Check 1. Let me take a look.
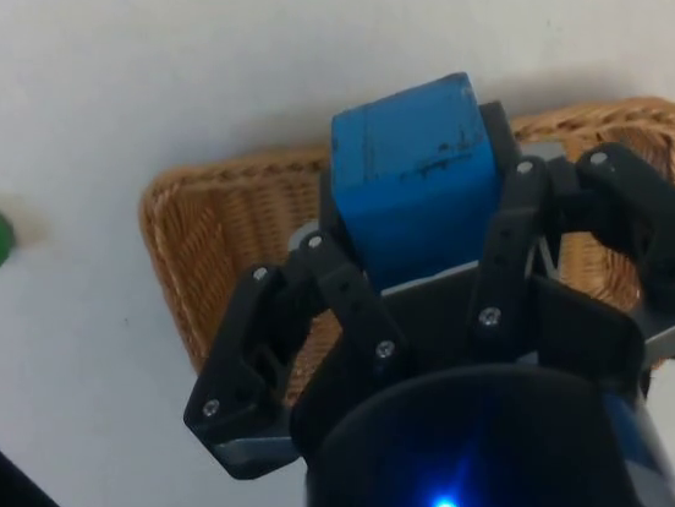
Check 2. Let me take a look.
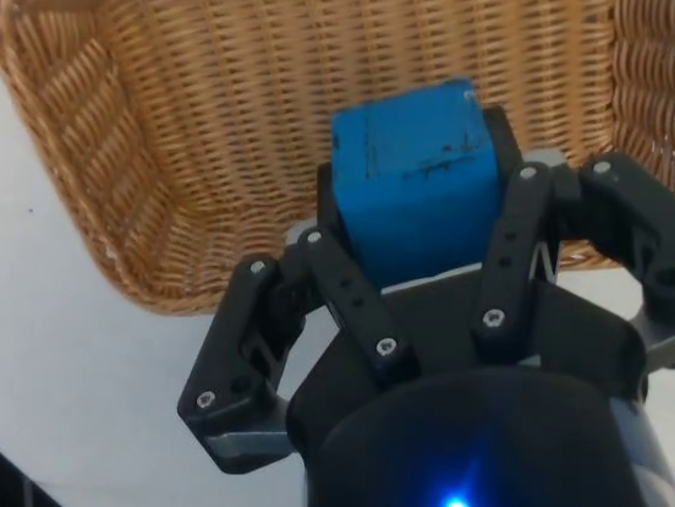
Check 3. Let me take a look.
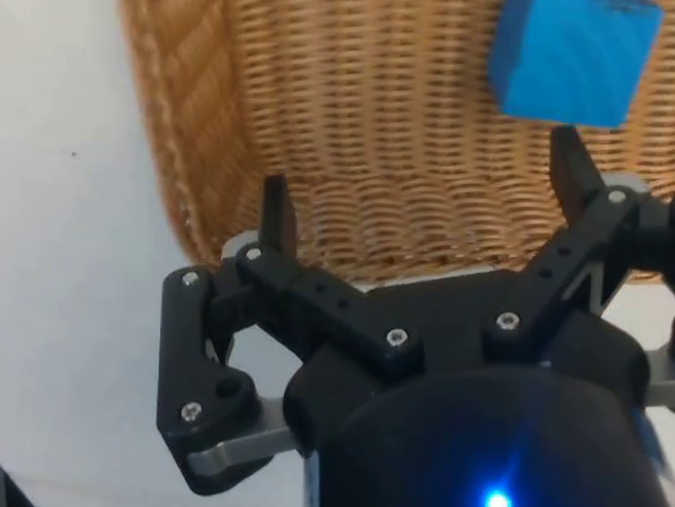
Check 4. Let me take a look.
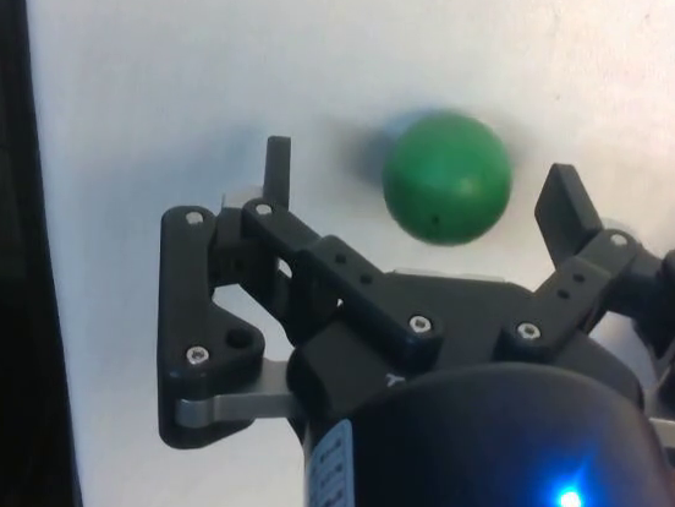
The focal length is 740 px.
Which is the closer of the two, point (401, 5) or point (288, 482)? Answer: point (401, 5)
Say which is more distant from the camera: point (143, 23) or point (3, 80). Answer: point (3, 80)
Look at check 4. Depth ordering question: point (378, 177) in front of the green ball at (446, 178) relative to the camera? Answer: no
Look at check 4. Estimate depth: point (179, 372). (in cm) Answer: 13.9
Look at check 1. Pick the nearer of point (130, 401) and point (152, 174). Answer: point (152, 174)
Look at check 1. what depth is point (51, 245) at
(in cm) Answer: 49.3
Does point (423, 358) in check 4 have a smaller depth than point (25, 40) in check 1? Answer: yes
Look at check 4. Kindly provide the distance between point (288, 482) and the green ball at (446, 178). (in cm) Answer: 24.2
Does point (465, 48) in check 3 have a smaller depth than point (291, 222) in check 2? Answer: yes
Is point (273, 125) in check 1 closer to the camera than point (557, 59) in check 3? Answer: no
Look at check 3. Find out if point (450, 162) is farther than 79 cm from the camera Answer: no
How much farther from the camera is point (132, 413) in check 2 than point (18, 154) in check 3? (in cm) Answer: 16.0
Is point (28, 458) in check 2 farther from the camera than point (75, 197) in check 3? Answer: yes
